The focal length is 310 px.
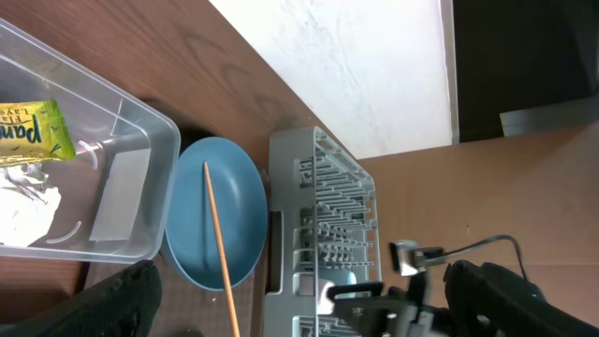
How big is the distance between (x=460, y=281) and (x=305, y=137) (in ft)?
1.726

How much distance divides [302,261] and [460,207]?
0.694 metres

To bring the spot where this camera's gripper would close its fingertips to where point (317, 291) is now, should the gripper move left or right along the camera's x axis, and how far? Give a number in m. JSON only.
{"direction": "right", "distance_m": 0.028}

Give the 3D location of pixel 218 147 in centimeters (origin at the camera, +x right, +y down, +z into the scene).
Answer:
(-12.0, -3.1, 43.7)

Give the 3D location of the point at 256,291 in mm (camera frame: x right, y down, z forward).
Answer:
(-77, 211, 522)

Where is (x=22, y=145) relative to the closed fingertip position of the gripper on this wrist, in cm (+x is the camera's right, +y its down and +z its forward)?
(-20.4, -5.1, 12.6)

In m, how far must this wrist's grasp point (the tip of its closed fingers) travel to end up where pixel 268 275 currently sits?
0.488

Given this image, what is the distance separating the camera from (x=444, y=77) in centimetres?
73.7

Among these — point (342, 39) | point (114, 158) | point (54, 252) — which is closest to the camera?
point (54, 252)

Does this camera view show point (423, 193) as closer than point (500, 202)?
No

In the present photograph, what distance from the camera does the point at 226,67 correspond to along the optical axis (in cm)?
54.0

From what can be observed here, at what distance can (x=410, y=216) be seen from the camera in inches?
41.83

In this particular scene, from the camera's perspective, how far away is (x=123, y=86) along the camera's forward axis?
355mm

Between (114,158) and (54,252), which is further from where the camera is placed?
(114,158)

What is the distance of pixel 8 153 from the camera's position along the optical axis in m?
0.215

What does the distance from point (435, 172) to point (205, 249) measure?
2.907ft

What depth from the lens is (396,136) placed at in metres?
1.030

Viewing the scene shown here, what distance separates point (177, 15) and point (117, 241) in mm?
343

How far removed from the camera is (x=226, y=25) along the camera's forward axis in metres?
0.558

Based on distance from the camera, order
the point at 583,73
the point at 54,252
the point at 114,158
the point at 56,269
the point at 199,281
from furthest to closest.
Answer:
the point at 583,73
the point at 199,281
the point at 114,158
the point at 56,269
the point at 54,252

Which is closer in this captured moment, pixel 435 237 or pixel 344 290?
pixel 344 290

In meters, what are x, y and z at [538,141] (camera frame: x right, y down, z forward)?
(0.739, -0.085, 0.940)

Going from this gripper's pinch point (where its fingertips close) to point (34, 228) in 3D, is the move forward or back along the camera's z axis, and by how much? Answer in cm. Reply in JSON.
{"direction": "forward", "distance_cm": 14.1}

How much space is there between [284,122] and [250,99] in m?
0.138

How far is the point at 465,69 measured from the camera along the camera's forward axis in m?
0.714

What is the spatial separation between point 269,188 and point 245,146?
0.095 meters

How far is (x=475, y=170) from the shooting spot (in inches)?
39.58
